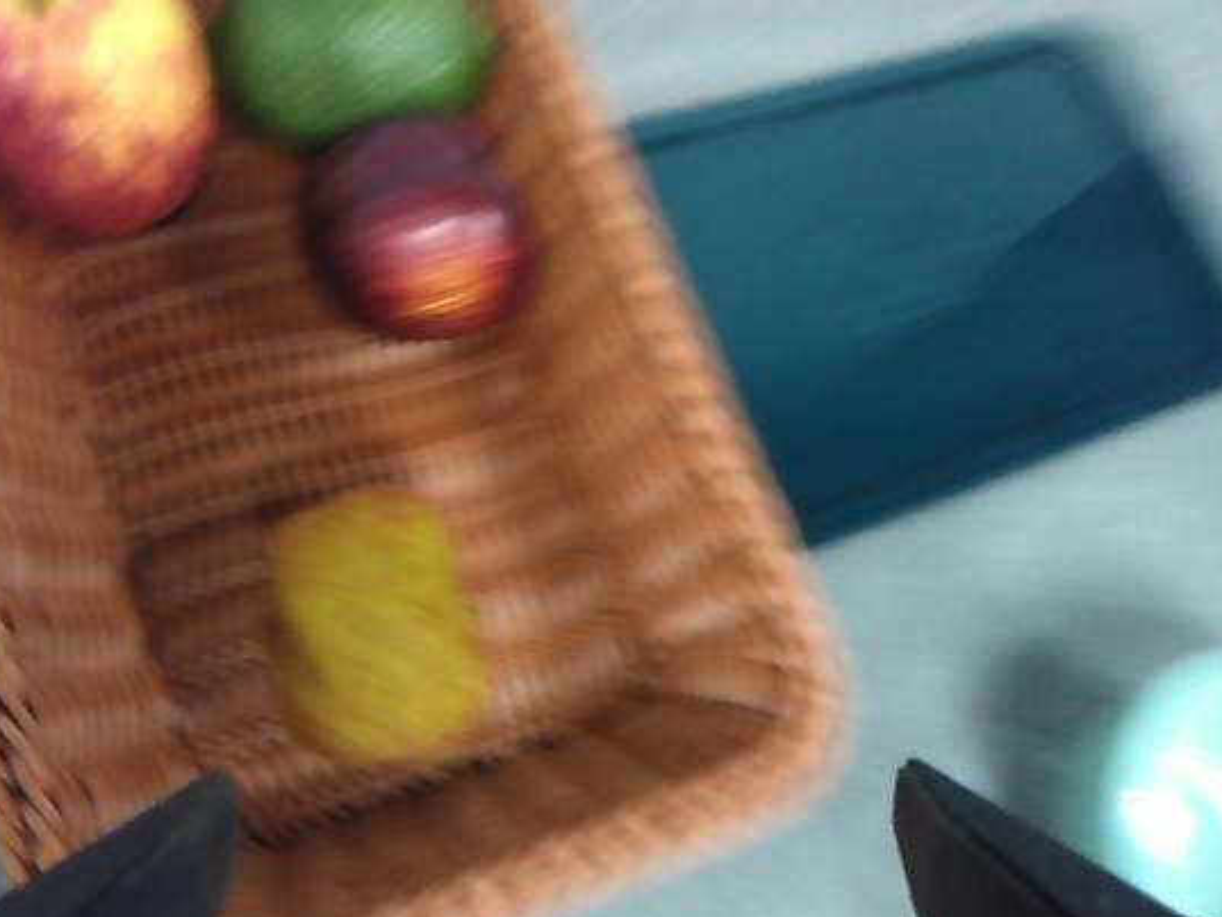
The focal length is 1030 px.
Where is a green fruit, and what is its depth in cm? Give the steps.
Position in the image: (312, 69)
Endpoints: (219, 72), (485, 72)
Span in the image = 485 - 219 = 266 px
True span ~ 7.5 cm
Distance = focal length * true span / span in the image = 1030 * 7.5 / 266 = 29.0 cm
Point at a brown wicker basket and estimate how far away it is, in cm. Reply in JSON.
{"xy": [105, 408], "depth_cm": 29.7}
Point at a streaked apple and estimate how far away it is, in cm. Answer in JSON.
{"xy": [76, 103], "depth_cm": 25.1}
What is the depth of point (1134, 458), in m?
0.372
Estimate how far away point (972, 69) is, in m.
0.405
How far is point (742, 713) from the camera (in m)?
0.270
